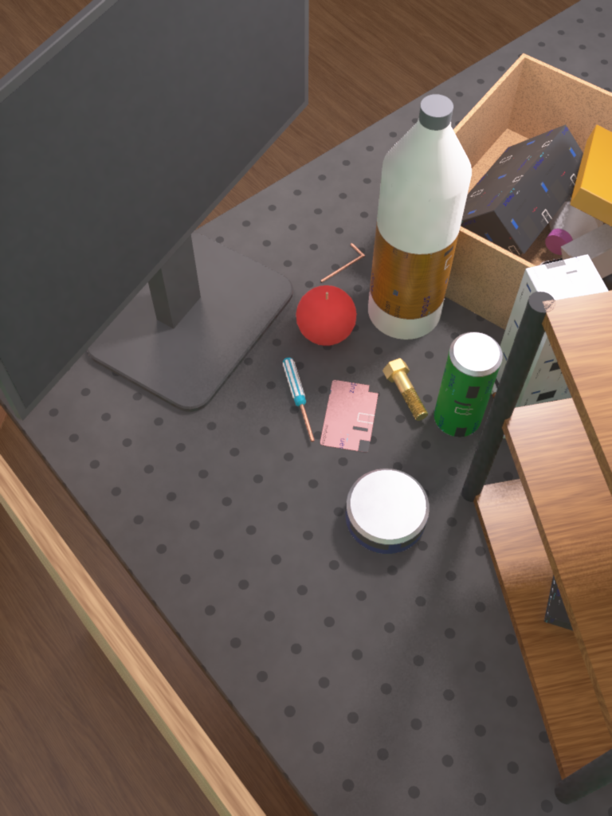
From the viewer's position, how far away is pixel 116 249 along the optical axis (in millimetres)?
865

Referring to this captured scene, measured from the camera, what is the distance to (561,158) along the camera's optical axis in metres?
1.092

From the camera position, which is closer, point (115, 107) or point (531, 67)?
point (115, 107)

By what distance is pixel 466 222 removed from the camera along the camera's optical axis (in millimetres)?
1072

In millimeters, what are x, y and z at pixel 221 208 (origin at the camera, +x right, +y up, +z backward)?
(-224, 533, -2440)

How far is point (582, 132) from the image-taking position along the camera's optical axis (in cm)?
118.6

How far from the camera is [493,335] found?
108.5 cm

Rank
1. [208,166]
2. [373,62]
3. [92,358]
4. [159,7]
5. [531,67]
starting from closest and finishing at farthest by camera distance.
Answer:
[159,7], [208,166], [92,358], [531,67], [373,62]

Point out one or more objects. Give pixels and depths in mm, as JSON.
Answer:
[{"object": "card", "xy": [350, 416], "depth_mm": 1027}, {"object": "screwdriver", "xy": [296, 390], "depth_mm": 1031}]

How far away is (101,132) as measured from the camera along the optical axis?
760 millimetres

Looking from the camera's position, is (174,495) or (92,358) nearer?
(174,495)

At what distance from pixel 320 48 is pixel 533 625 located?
2289mm

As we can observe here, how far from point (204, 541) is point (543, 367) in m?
0.395

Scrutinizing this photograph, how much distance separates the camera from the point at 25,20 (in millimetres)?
2829

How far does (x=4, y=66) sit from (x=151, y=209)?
84.50 inches

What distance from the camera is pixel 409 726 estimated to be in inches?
33.80

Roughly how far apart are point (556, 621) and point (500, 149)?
659 mm

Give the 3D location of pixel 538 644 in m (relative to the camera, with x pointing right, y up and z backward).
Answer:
(0.225, -0.228, -0.884)
